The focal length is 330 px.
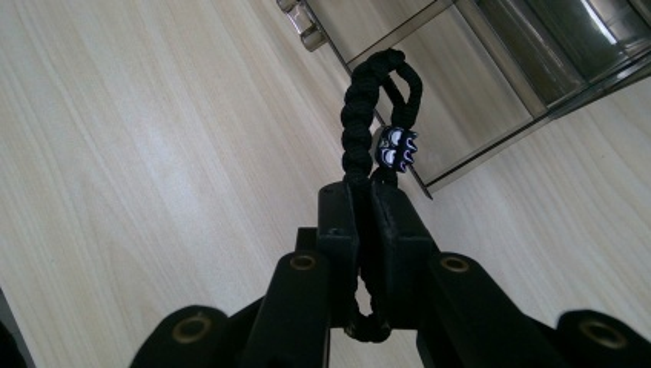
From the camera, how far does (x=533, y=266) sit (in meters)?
0.190

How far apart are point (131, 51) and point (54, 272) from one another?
13.9 cm

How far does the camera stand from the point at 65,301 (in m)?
0.191

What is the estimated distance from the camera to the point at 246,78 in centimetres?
20.2

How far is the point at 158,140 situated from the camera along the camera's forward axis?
0.654ft

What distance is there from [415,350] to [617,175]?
0.513 ft

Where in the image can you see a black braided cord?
(361, 100)

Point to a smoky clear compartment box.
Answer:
(498,63)

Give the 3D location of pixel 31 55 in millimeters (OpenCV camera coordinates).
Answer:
(-182, -79, 205)

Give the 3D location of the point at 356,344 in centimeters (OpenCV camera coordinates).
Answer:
(1.8, 9.0, 18.7)

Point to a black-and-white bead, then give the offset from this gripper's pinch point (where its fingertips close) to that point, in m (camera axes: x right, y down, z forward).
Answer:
[395, 149], offset (0.010, -0.016, -0.022)

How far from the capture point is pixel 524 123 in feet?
0.646

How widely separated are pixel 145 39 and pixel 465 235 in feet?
0.746

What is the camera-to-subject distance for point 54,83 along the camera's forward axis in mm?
203

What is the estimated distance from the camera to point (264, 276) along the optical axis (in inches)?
7.53

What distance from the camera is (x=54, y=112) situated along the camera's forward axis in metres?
0.202

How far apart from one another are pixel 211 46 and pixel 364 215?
168 mm
